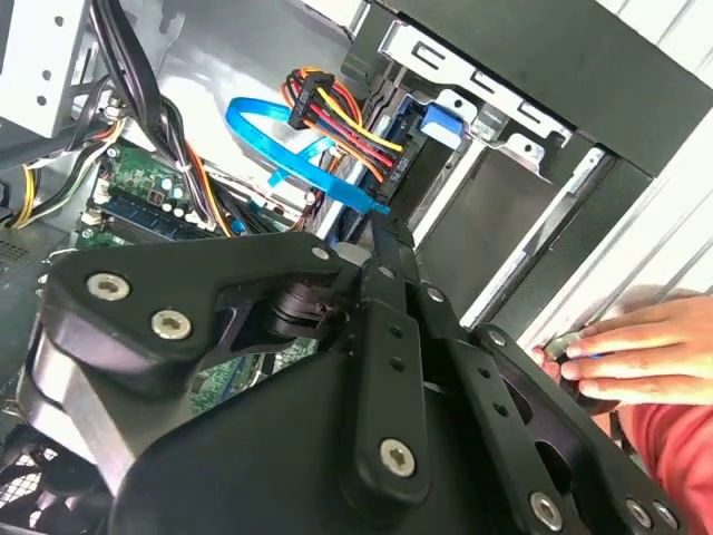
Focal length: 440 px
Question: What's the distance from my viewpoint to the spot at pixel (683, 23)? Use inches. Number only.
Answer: 12

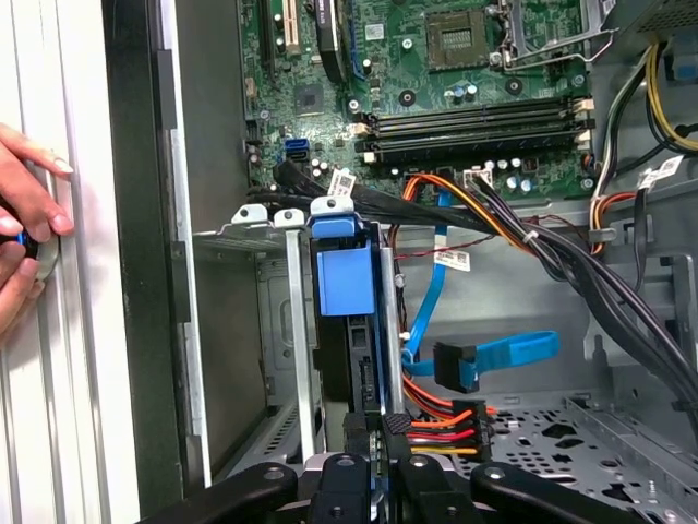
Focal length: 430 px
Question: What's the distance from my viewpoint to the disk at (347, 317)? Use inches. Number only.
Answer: 7

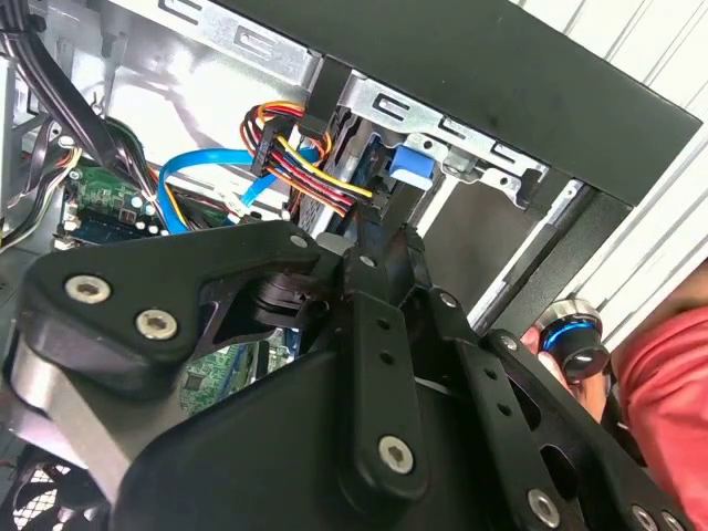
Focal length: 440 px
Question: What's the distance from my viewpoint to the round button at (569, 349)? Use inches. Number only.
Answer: 16

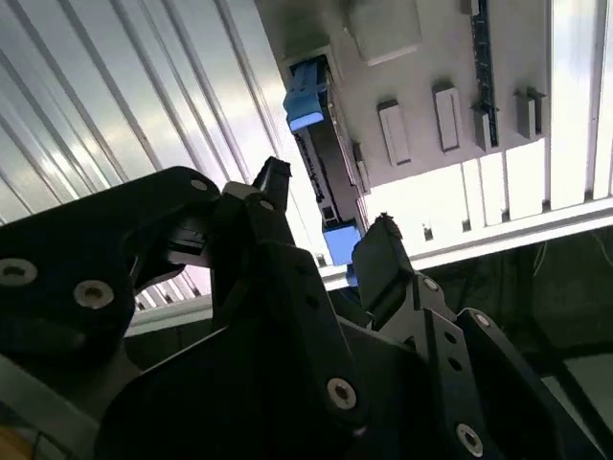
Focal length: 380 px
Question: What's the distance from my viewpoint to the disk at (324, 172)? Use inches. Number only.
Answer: 8

